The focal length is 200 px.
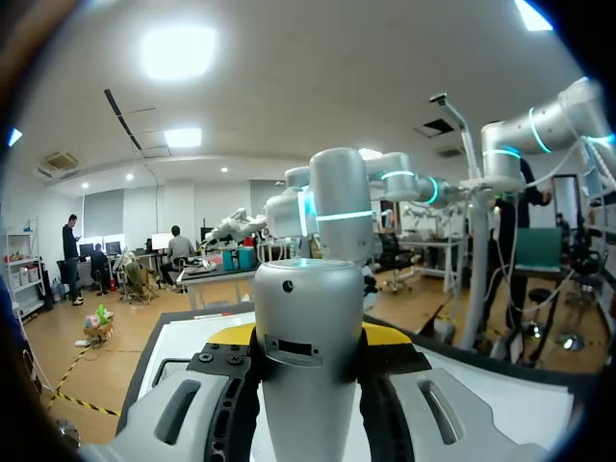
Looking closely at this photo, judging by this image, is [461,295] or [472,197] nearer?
[472,197]

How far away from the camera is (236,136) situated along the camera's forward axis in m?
2.87

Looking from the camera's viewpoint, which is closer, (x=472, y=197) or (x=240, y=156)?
(x=472, y=197)

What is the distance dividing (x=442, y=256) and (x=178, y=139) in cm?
477.3

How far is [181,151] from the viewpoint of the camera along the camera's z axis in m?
2.95

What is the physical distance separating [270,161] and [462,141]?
3949 mm

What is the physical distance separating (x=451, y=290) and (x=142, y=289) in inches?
200.04

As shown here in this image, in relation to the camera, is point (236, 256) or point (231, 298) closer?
point (236, 256)

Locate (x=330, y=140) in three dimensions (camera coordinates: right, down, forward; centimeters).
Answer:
(31.8, -177.5, 336.5)

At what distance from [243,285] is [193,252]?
125.0 cm

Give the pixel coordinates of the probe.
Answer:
[306,333]

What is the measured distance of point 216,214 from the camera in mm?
4532

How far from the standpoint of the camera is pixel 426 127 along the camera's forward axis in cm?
258.5

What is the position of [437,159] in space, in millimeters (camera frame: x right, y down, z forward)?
(2978, -1898, 3956)

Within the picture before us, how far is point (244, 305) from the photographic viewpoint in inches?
28.96

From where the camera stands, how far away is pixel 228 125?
249.2 centimetres

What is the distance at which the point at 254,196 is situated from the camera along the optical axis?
4914mm

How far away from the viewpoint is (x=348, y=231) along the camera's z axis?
12.54 inches
